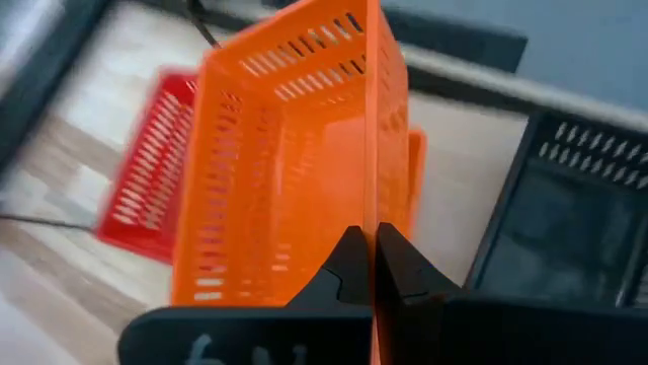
Question: I'm trying to figure out which is farther from the gripper's fingertips, the black basket near (561, 253) or the red basket near (138, 222). Which is it?
Answer: red basket

Question: Assume the gripper stays where it is. Does the orange basket near (298, 167) need to move right to align with it? (yes/no)
Answer: yes

Question: is the orange basket near (298, 167) down or up from the black basket near (561, 253) in the photo? one word answer
Answer: up

